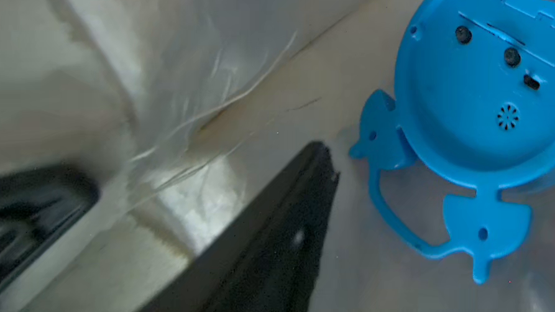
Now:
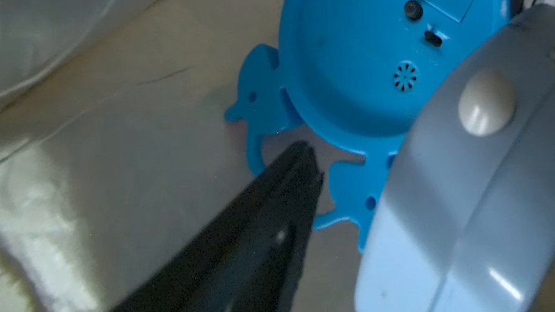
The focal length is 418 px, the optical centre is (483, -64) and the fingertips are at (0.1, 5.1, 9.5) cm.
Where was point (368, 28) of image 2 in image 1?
[471, 74]
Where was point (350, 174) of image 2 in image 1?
[463, 207]
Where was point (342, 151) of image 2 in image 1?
[455, 185]
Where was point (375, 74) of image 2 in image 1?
[480, 115]
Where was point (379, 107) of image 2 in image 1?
[485, 145]
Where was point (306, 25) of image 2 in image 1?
[417, 72]
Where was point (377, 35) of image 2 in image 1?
[480, 80]
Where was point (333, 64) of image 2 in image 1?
[442, 106]
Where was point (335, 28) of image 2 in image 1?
[442, 75]
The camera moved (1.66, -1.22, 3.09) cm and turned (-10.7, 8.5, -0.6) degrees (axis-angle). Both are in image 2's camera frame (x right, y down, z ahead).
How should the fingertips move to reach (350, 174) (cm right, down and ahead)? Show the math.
Same point in image 1: (463, 207)
Lens distortion: small
Corrected for the turn = (463, 207) rotated by (10.7, -8.5, 0.6) degrees = (402, 110)
Shift in y = 110 − 174 = -64 px
Pixels from centre = 110 − (-64) = 174 px
Depth = (focal length × move down − pixels from centre × move ahead) ÷ shift = (418 × (-1.22) − 174 × 3.09) ÷ (-64) = (-509.96 − 537.66) ÷ (-64) = -1047.62 ÷ (-64) = 16.4 cm
Right of the camera ≈ -5.2 cm
Down from the camera ≈ 8.7 cm
Offset = (right, down, depth) − fingertips = (-5.2, 8.7, 16.4) − (0.1, 5.1, 9.5) = (-5.3, 3.6, 6.9) cm
Would the fingertips close on that exact spot? no
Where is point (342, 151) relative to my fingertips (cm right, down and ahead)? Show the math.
Same point in image 1: (455, 185)
Lens distortion: small
Corrected for the turn = (455, 185) rotated by (10.7, -8.5, 0.6) degrees = (395, 92)
Shift in y = 92 − 151 = -59 px
Pixels from centre = 92 − (-64) = 156 px
Depth = (focal length × move down − pixels from centre × move ahead) ÷ shift = (418 × (-1.22) − 156 × 3.09) ÷ (-59) = (-509.96 − 482.04) ÷ (-59) = -992 ÷ (-59) = 16.8 cm
Right of the camera ≈ -5.7 cm
Down from the camera ≈ 8.1 cm
Offset = (right, down, depth) − fingertips = (-5.7, 8.1, 16.8) − (0.1, 5.1, 9.5) = (-5.8, 3.0, 7.3) cm
Would the fingertips close on that exact spot? no
